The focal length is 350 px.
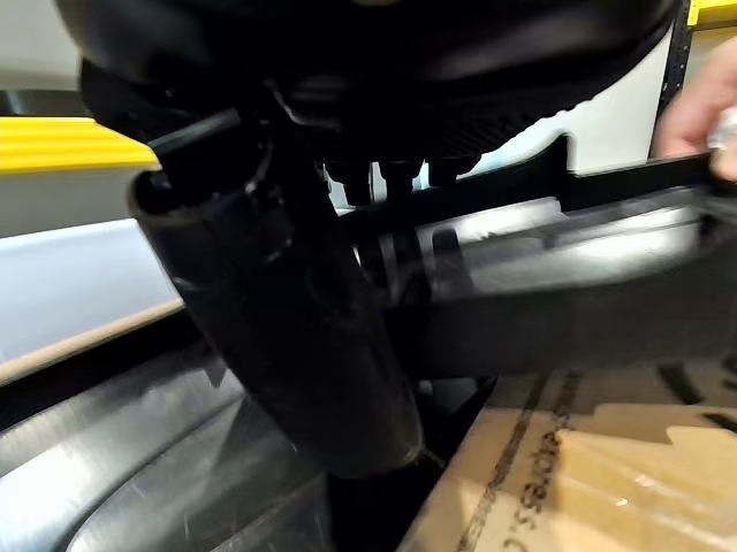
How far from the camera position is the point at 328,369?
68 millimetres

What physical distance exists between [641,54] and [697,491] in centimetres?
10.1

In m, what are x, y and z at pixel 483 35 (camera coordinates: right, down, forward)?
(0.014, -0.031, 0.043)

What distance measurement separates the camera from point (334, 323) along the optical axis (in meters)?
0.064

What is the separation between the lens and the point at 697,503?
0.083m

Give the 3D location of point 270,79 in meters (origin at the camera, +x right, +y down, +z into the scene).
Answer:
(-0.013, -0.028, 0.047)

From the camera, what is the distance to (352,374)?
0.071m

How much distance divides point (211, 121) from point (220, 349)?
3.8cm

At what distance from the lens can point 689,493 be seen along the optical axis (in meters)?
0.085

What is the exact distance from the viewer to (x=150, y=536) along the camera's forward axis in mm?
99

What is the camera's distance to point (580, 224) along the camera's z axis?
0.116 meters

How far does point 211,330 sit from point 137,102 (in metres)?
0.036

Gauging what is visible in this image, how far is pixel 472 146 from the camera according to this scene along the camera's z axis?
67 mm

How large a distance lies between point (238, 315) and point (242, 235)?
0.048ft

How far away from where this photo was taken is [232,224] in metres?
0.051

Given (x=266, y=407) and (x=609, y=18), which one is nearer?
(x=609, y=18)

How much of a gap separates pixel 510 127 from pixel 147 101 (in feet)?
0.185

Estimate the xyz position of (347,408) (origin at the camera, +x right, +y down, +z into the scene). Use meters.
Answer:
(-0.004, 0.026, 0.074)

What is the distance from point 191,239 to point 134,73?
0.073 feet

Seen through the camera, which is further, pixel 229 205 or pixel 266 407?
pixel 266 407
